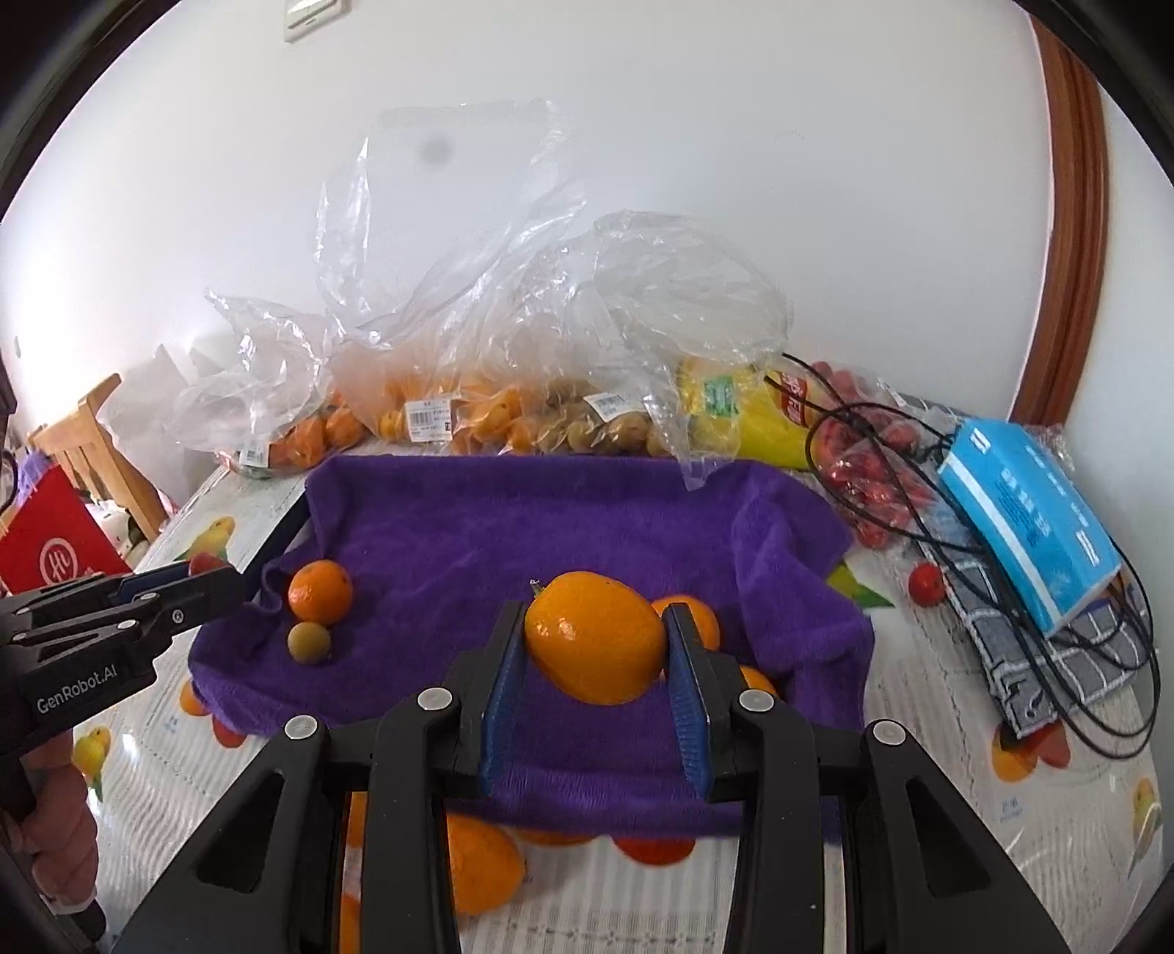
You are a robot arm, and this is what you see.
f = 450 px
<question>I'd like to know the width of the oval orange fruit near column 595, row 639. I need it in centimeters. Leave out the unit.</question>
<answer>4</answer>
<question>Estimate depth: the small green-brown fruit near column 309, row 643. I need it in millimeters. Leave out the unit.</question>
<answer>205</answer>
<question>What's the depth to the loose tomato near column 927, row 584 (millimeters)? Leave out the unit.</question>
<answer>219</answer>
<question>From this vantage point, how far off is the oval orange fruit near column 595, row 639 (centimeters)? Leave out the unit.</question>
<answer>10</answer>
